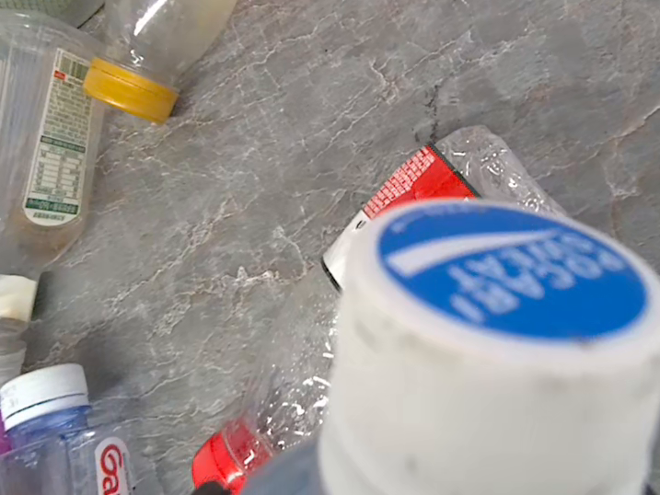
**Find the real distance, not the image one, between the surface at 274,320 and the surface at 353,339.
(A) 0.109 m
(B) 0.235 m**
B

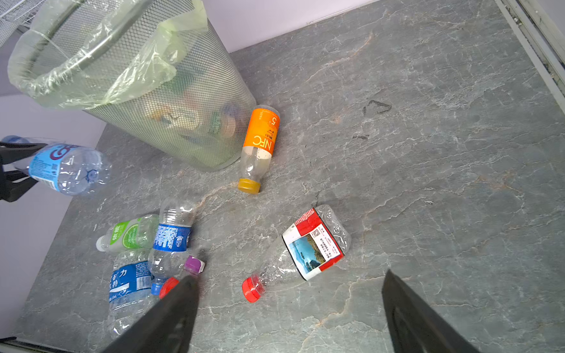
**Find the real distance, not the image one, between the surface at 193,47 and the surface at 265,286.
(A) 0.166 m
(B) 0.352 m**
B

